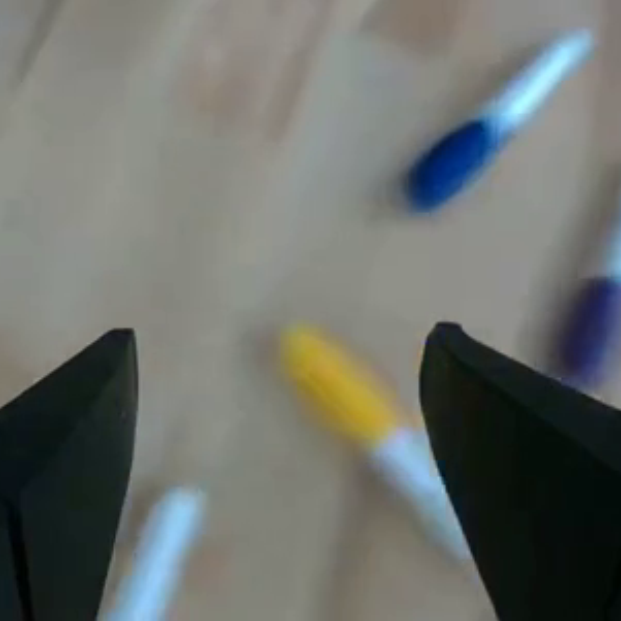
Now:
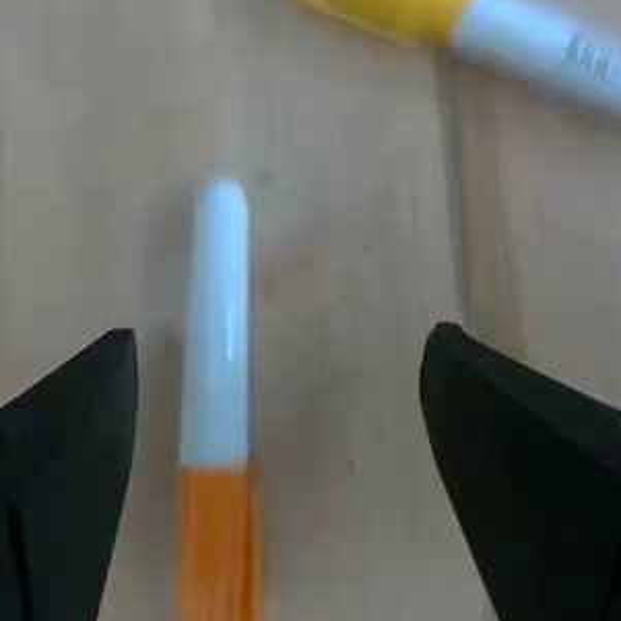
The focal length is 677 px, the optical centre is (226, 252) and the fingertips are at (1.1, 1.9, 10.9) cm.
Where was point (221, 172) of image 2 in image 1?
[187, 478]
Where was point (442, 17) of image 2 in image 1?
[366, 436]
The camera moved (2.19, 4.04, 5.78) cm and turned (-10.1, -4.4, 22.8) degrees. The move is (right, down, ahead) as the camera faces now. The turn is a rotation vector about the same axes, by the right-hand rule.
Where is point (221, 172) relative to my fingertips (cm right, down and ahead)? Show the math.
Same point in image 1: (187, 478)
Lens distortion: small
Corrected for the turn = (187, 478) rotated by (10.1, 4.4, -22.8) degrees = (303, 342)
Shift in y = 342 - 172 = 170 px
Pixels from centre = 342 - 252 = 90 px
Depth = (focal length × move down - pixels from centre × move ahead) / shift = (677 × 4.04 - 90 × 5.78) / 170 = (2735.08 - 520.2) / 170 = 2214.88 / 170 = 13.0 cm
Right of the camera = (x - centre x) × depth / focal length = (221 - 226) × 13.0 / 677 = -0.1 cm
Down from the camera = (y - centre y) × depth / focal length = (172 - 252) × 13.0 / 677 = -1.5 cm
Offset = (right, down, depth) - fingertips = (-0.1, -1.5, 13.0) - (1.1, 1.9, 10.9) = (-1.2, -3.4, 2.1) cm
Between the fingers? no
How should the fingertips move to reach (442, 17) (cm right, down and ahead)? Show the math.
Same point in image 1: (366, 436)
Lens distortion: small
Corrected for the turn = (366, 436) rotated by (10.1, 4.4, -22.8) degrees = (453, 240)
Shift in y = 240 - 17 = 223 px
Pixels from centre = 240 - 252 = -12 px
Depth = (focal length × move down - pixels from centre × move ahead) / shift = (677 × 4.04 - (-12) × 5.78) / 223 = (2735.08 - (-69.36)) / 223 = 2804.44 / 223 = 12.6 cm
Right of the camera = (x - centre x) × depth / focal length = (442 - 226) × 12.6 / 677 = 4.0 cm
Down from the camera = (y - centre y) × depth / focal length = (17 - 252) × 12.6 / 677 = -4.4 cm
Offset = (right, down, depth) - fingertips = (4.0, -4.4, 12.6) - (1.1, 1.9, 10.9) = (2.9, -6.3, 1.7) cm
Between the fingers? no
